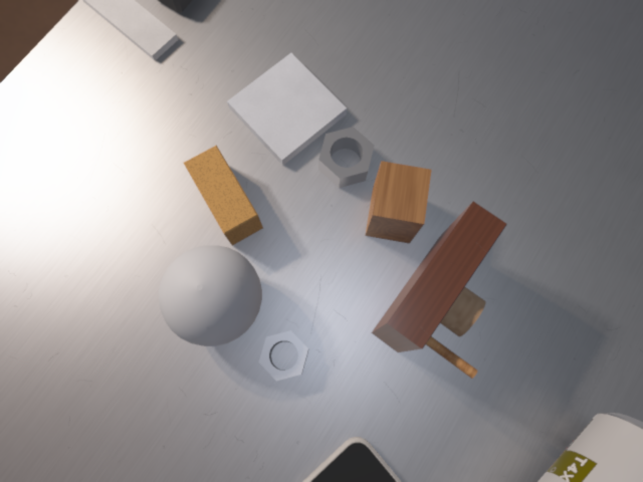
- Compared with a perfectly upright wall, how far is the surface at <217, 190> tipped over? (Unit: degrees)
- 90 deg.
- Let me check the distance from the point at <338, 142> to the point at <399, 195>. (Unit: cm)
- 7 cm.
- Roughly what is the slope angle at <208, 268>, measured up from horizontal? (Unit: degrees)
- 23 deg.
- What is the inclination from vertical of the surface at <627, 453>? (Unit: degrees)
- 37 deg.
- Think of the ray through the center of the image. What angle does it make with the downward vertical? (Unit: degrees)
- 14 deg.
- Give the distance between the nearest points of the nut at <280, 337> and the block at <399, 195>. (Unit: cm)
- 8 cm.
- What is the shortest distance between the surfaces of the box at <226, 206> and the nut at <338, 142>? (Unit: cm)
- 5 cm.
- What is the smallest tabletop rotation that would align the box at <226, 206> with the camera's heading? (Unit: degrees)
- 32 deg.
